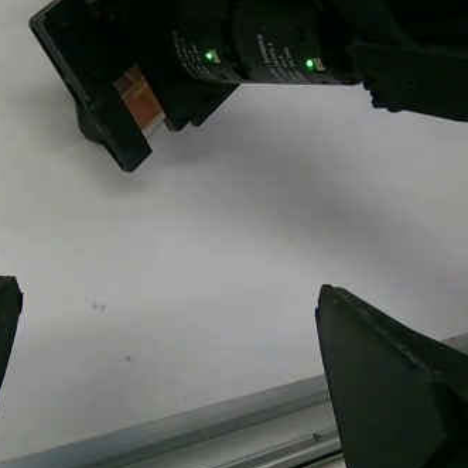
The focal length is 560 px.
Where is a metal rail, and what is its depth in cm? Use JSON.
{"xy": [202, 451], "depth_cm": 39.2}
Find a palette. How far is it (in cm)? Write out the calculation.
Location: (137, 99)
Edge pixels: (124, 73), (155, 127)
Apparent size = sqrt((155 - 124)^2 + (127 - 73)^2) = 62 px
Real size: about 3.6 cm
Depth = focal length * real size / apparent size = 560 * 3.6 / 62 = 32.5 cm
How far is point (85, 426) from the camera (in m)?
0.36
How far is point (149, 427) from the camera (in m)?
0.38
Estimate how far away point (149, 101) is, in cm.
31.5
